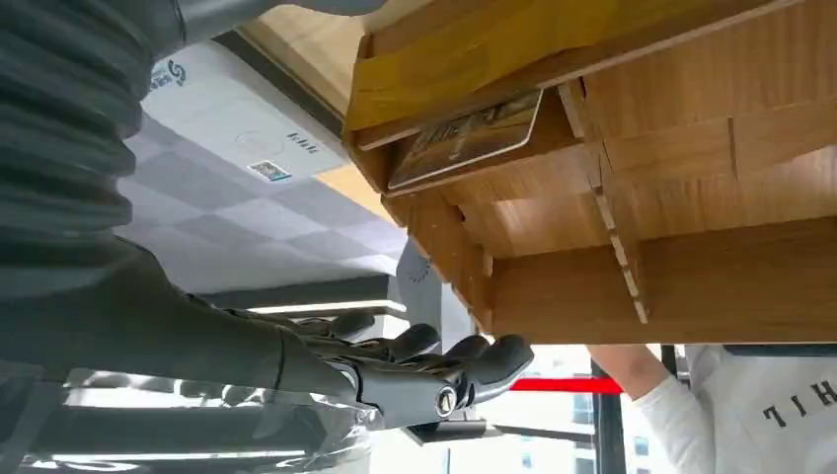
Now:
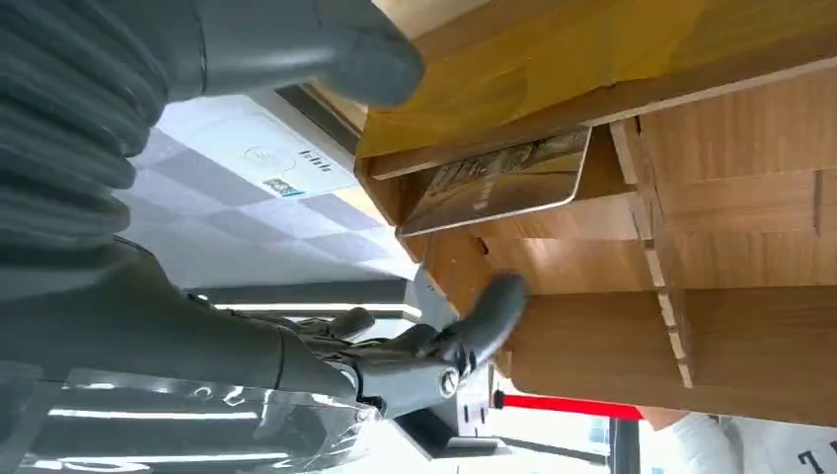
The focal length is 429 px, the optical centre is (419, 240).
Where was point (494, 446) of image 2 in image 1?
[482, 429]
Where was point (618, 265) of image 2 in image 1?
[578, 220]
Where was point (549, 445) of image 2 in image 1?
[537, 429]
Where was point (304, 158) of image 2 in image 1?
[292, 141]
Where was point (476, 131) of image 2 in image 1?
[447, 100]
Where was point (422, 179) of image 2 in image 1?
[403, 147]
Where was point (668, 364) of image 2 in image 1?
[627, 306]
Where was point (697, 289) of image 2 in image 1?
[649, 240]
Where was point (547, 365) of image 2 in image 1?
[523, 319]
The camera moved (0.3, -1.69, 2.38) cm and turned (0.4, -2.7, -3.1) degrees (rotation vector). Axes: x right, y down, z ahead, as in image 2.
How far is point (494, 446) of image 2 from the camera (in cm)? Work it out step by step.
Match in image 1: (482, 429)
Lens distortion: small
With the camera's turn undone = (482, 429) rotated by (-0.4, 2.7, 3.1) degrees = (492, 438)
Shift in y = 438 − 446 = -8 px, too small to triangulate
Estimated depth ≈ 134.9 cm
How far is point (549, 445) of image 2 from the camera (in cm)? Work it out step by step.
Match in image 1: (537, 429)
Lens distortion: small
With the camera's turn undone = (537, 429) rotated by (-0.4, 2.7, 3.1) degrees = (549, 442)
Shift in y = 442 − 445 = -3 px, too small to triangulate
Estimated depth ≈ 347.4 cm
